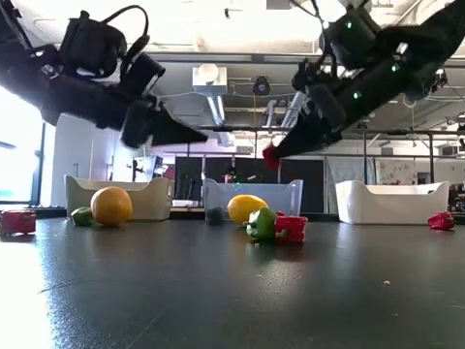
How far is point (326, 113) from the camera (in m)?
0.358
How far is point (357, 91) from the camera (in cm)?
41.5
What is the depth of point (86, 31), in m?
0.417
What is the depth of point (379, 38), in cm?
42.1
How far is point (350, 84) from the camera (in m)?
0.422
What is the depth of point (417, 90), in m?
0.410
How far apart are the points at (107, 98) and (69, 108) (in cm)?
5.1
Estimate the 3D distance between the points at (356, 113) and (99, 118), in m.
0.341
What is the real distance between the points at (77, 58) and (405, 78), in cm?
42.7
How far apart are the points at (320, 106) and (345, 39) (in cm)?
13.5
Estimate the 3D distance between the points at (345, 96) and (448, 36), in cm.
13.8
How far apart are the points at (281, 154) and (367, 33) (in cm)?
19.7
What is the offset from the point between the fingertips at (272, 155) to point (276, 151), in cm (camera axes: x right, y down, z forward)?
0.4, -0.5, -1.1
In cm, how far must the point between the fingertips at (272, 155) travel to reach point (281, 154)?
1.8
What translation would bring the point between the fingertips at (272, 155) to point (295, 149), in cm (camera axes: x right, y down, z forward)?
3.0, -0.7, -2.3
